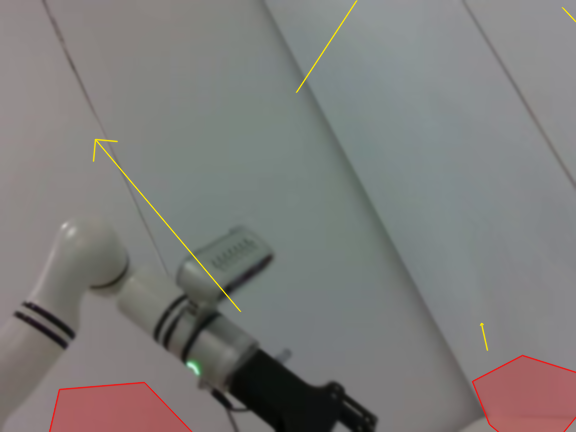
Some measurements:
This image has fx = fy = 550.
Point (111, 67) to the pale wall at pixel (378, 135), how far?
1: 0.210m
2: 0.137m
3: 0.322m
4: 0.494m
4
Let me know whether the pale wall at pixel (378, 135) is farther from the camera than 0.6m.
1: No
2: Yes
2
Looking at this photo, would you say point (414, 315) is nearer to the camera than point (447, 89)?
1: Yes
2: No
2
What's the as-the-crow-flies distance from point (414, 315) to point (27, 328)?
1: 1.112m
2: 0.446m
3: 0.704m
3
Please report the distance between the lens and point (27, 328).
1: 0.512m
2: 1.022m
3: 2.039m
1
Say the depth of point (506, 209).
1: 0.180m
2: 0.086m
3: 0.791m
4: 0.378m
3
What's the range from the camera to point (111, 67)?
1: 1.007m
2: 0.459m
1
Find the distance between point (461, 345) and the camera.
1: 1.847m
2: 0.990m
2
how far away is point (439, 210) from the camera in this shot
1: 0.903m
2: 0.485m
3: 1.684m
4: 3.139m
1
